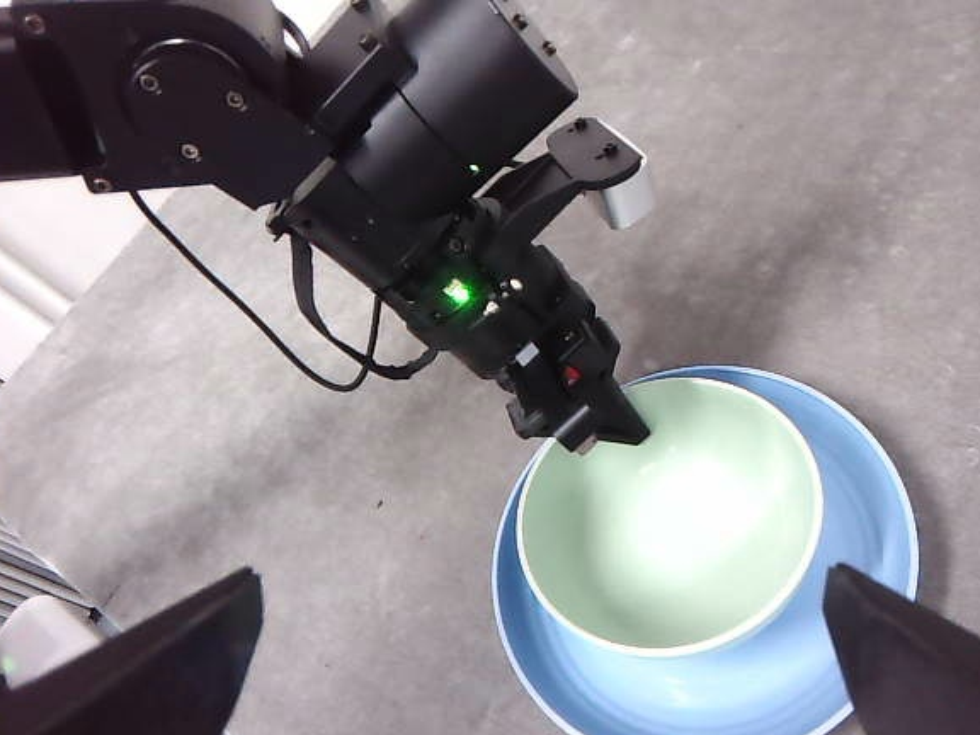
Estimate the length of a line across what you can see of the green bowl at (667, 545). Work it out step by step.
Actual size ≈ 13.2 cm
Opposite edges: (518, 518), (820, 518)
Apparent size = 820 − 518 = 302 px
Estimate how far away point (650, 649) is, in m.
0.317
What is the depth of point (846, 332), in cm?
41.3
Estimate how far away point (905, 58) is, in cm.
50.1
